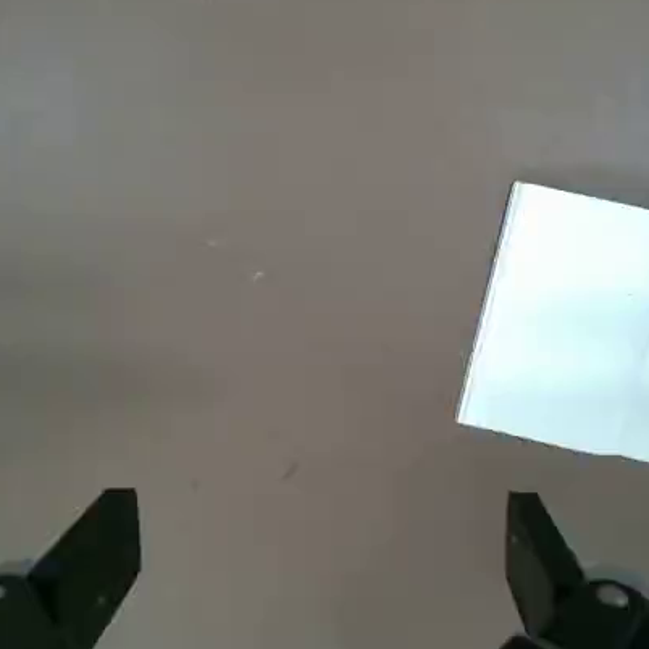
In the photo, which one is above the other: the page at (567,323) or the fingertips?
the page at (567,323)

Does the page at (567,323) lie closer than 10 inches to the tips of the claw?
no

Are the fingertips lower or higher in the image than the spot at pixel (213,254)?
lower

